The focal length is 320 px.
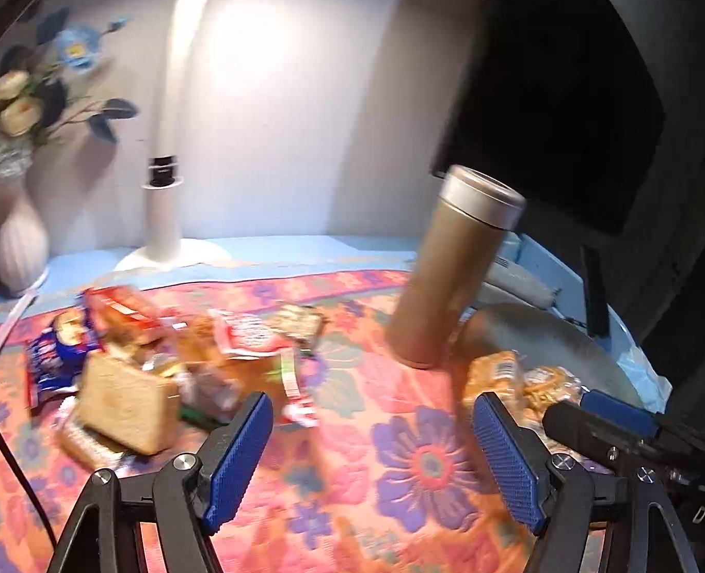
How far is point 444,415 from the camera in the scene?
273mm

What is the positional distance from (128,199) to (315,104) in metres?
0.290

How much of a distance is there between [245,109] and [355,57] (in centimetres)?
16.6

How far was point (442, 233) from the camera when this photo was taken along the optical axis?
10.16 inches

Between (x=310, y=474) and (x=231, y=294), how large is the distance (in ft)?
0.665

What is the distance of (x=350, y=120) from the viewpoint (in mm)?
423

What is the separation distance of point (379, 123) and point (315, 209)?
0.563 ft

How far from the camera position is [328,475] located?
0.208 metres

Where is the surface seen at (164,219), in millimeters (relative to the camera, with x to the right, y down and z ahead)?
(-220, -82, 320)

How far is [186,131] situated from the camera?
1.103ft

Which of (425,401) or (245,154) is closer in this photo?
(425,401)

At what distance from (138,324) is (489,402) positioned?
25.4 cm

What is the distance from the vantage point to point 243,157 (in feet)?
1.305

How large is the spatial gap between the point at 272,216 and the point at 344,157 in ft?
0.468

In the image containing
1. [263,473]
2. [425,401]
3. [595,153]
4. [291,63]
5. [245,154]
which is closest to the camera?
[263,473]

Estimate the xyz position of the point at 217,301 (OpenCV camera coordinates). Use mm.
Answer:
(-142, 14, 313)

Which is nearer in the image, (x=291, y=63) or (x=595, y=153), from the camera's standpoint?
(x=291, y=63)

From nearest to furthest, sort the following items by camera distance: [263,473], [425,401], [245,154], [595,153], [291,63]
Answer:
[263,473] → [425,401] → [291,63] → [245,154] → [595,153]

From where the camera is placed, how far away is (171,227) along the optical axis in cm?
33.6

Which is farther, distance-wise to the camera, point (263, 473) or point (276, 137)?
point (276, 137)

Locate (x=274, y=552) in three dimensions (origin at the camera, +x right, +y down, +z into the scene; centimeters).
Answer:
(-5.4, 17.2, 15.0)

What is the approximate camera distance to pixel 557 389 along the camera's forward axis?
10.36 inches

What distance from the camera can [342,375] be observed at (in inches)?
11.46
